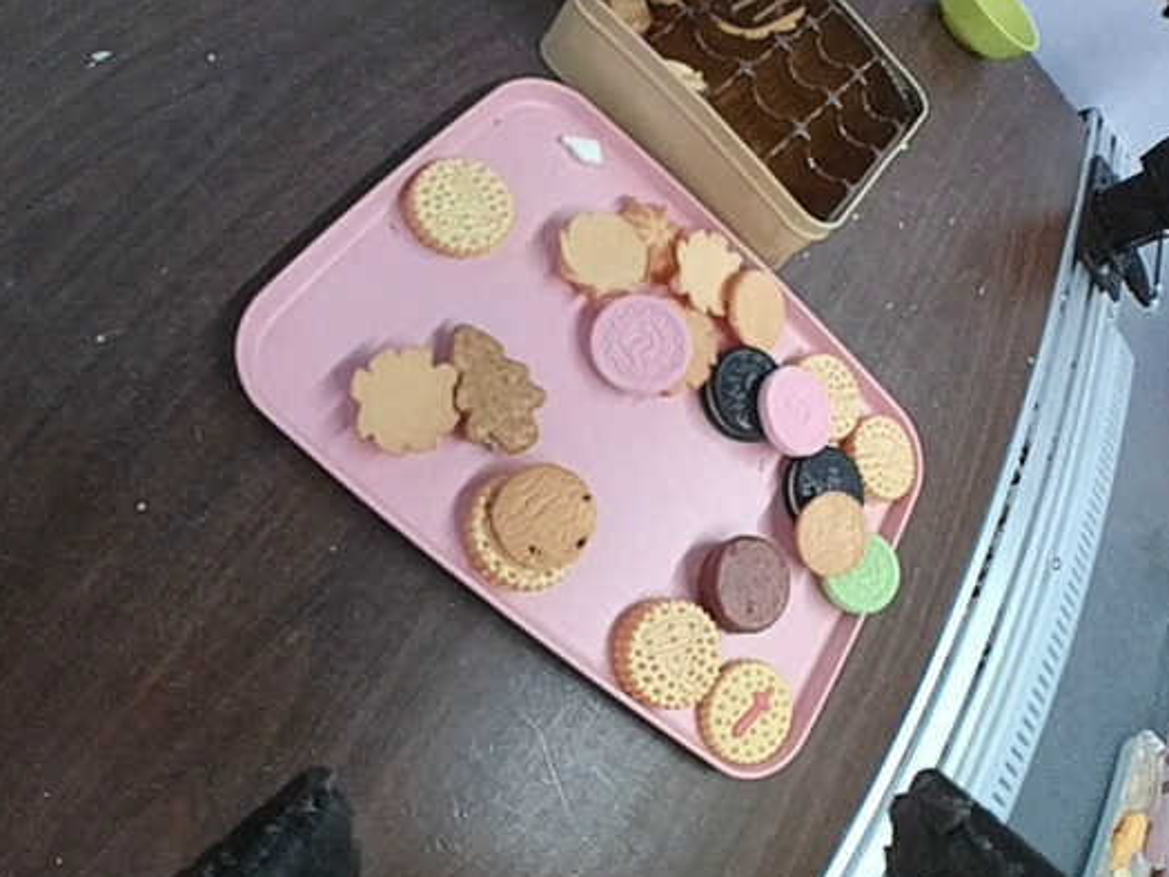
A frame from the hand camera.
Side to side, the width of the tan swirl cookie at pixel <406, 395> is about 0.036 m.
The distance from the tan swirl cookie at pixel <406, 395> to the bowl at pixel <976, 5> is 0.595 m.
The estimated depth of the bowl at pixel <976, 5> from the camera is 0.536 m.
